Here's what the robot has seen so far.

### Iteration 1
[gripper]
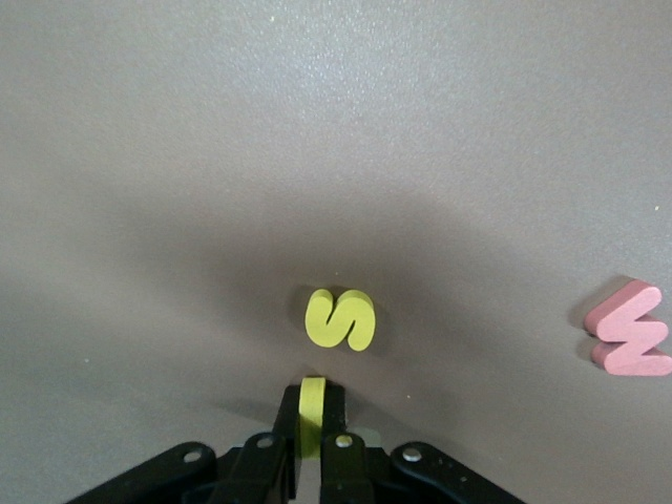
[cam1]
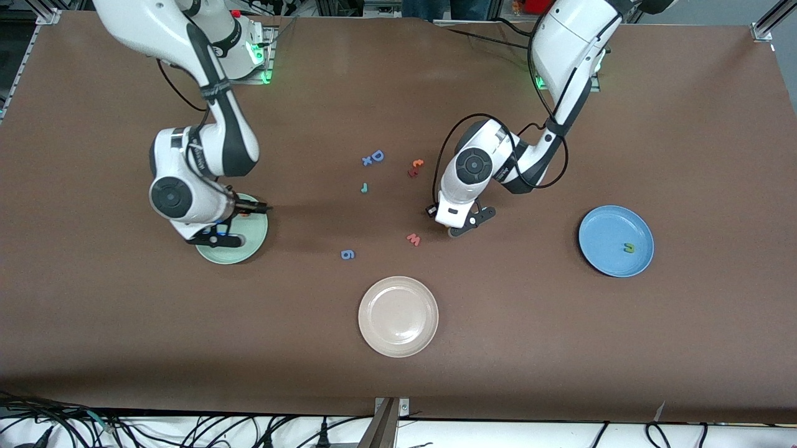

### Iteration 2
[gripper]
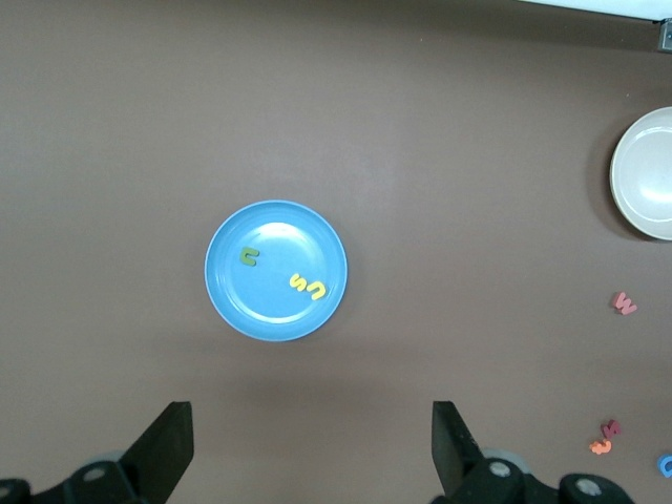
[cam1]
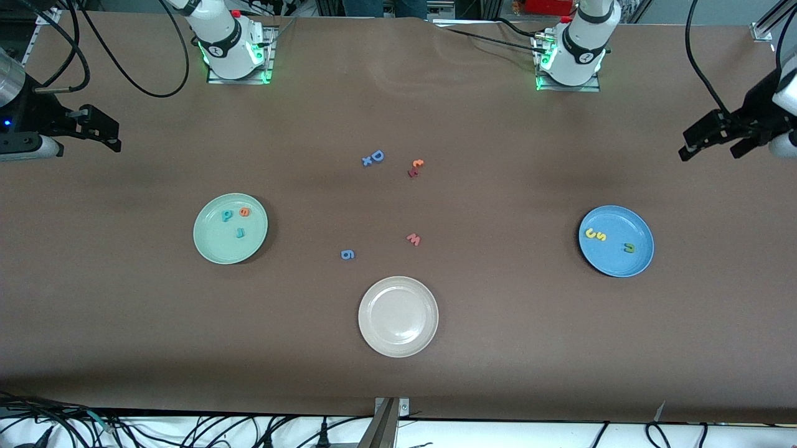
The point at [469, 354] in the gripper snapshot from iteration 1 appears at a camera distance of 151 mm.
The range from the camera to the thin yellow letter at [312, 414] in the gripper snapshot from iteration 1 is 141 mm.
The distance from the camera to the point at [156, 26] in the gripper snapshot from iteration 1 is 125 mm.
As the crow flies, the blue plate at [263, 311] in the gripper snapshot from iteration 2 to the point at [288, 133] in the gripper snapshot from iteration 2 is 258 mm.
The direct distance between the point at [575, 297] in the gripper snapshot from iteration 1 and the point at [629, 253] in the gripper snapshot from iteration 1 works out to 23 mm.
